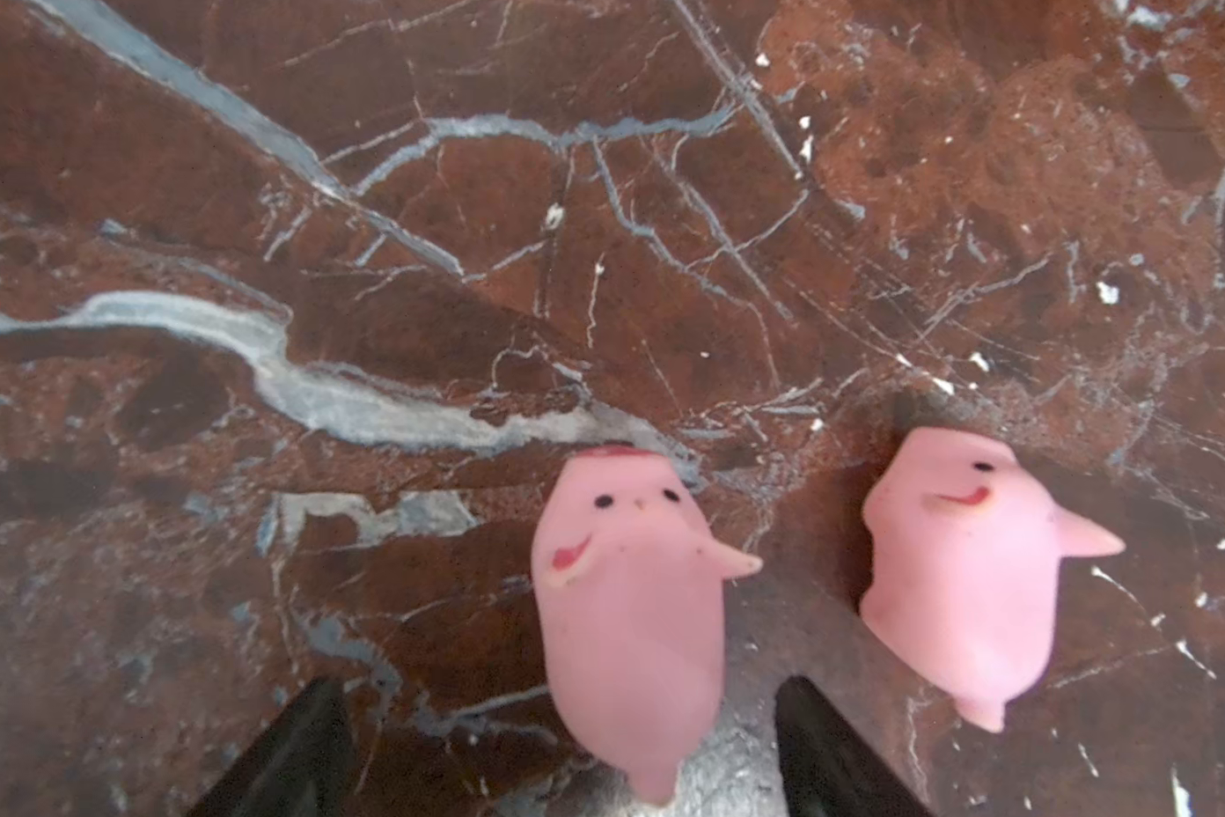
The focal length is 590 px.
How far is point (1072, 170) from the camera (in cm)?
14.5
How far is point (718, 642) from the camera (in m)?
0.095
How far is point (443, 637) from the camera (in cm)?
10.7
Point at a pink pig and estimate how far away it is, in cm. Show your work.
Location: (972, 531)
Opposite edges: (899, 657), (1033, 476)
Size in pixels = sqrt((1033 - 899)^2 + (657 - 476)^2) = 225 px
Physical size: about 3.9 cm
Depth = focal length * physical size / size in pixels = 590 * 3.9 / 225 = 10.2 cm
